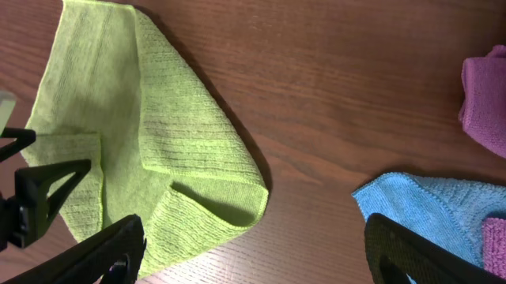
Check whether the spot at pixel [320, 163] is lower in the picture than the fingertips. No.
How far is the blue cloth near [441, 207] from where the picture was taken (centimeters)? About 21.9 cm.
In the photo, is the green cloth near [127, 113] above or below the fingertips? Above.
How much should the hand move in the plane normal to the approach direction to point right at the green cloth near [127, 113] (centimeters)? 14.0 cm to the left, 2.1 cm down.
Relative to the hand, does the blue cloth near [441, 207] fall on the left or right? Right.
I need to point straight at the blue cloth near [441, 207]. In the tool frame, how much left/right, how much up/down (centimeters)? 16.4 cm to the right, 7.3 cm down.
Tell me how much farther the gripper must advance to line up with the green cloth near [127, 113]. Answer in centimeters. About 20.1 cm.
